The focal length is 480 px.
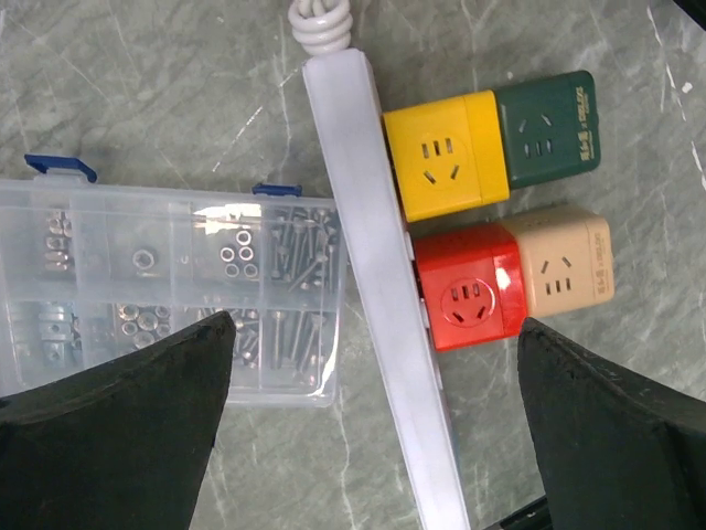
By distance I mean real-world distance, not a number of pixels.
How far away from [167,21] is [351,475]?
0.34m

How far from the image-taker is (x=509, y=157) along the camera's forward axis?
10.01 inches

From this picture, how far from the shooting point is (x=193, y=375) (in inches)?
4.75

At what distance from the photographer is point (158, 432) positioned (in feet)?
0.34

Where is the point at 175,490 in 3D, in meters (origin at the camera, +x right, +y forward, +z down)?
(-0.040, 0.112, 0.052)

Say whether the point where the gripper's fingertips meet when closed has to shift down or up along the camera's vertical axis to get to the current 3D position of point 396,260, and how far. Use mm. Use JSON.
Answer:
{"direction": "up", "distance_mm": 21}

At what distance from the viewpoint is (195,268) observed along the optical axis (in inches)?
11.17

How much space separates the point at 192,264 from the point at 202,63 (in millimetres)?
121

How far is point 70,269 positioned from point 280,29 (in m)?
0.19

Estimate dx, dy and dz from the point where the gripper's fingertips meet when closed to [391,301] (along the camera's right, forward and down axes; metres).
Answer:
(0.014, 0.107, 0.002)

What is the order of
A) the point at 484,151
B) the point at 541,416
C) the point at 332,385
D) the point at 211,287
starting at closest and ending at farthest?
1. the point at 541,416
2. the point at 484,151
3. the point at 211,287
4. the point at 332,385

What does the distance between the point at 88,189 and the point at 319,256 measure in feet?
0.43

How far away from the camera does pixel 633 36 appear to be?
11.72 inches

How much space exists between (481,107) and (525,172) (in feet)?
0.14

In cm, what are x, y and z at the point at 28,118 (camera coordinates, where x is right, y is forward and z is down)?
(-19.2, 29.9, -8.7)

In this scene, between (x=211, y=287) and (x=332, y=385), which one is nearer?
(x=211, y=287)

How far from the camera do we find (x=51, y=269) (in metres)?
0.29

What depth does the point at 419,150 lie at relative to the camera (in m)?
0.25

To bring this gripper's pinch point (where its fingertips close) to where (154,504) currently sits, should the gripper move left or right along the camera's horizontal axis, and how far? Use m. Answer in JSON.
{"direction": "left", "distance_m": 0.049}

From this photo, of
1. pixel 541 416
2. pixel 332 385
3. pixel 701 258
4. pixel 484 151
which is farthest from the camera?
pixel 701 258

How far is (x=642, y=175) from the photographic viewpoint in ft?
1.06

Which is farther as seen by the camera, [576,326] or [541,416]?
[576,326]

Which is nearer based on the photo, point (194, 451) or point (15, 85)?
point (194, 451)

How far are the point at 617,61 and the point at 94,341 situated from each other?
379 millimetres

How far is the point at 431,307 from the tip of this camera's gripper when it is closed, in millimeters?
132

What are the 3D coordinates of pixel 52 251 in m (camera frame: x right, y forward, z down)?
(-0.170, 0.285, -0.008)

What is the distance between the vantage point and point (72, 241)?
11.16 inches
